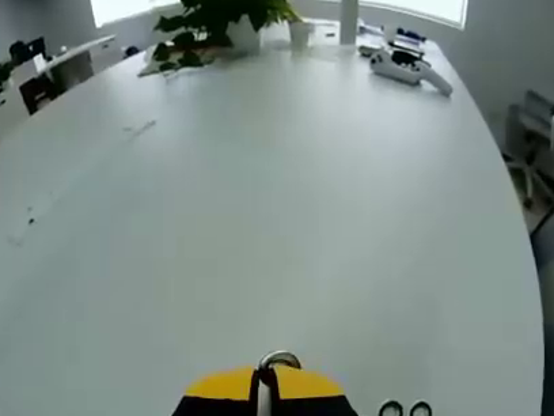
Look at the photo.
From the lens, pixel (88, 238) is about 252 millimetres away.
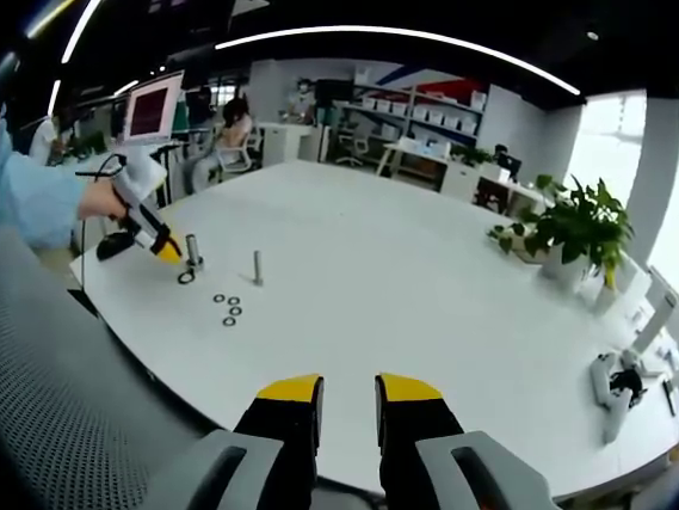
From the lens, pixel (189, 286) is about 371 millimetres away.
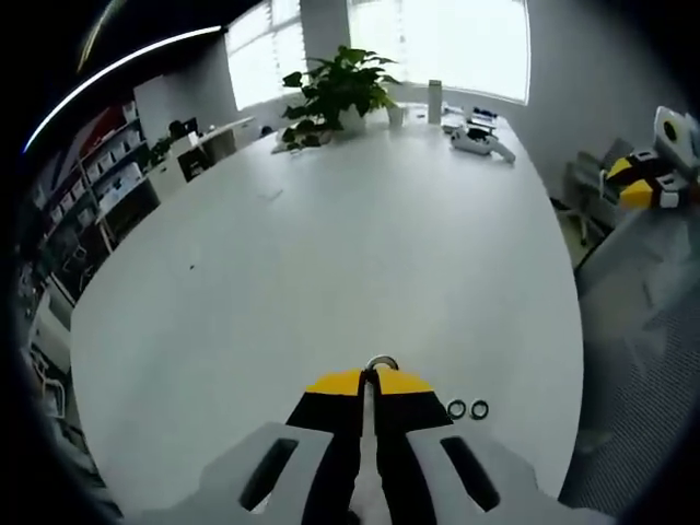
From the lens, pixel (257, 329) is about 240 millimetres away.
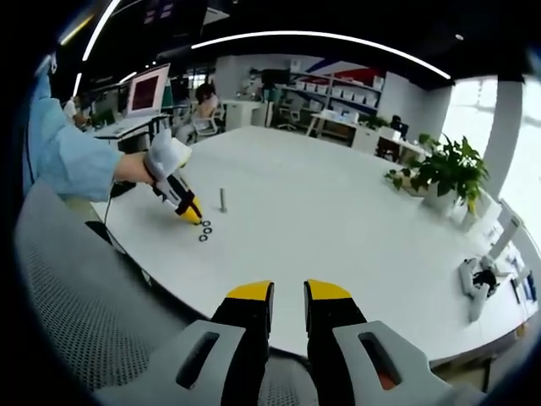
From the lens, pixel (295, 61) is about 4184 millimetres away.
